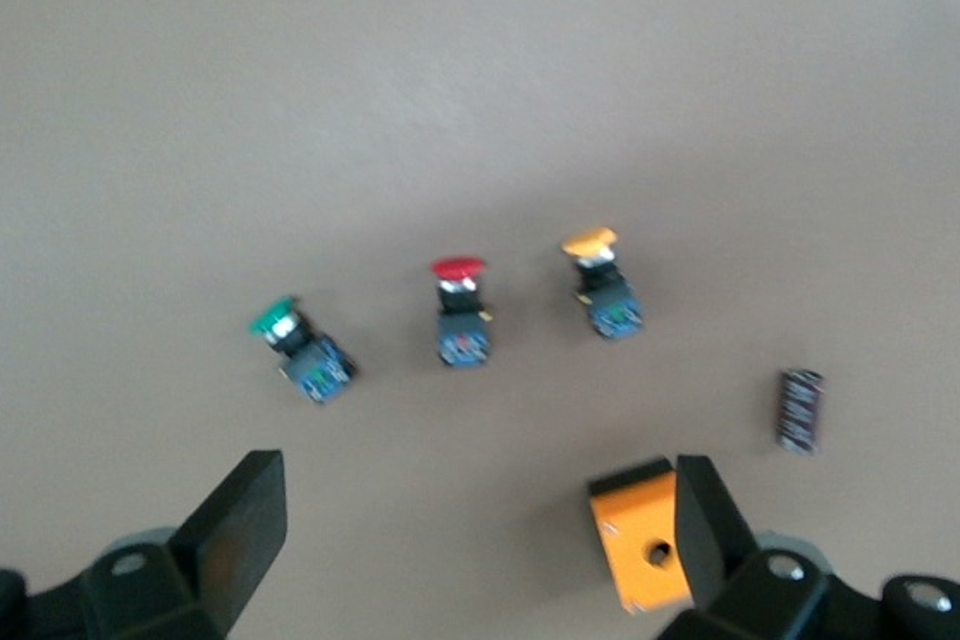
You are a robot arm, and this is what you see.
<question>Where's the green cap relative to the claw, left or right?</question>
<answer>left</answer>
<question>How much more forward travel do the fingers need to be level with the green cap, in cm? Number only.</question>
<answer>33.1</answer>
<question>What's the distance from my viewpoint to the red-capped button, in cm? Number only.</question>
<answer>49.6</answer>
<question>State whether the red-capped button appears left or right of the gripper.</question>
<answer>left</answer>
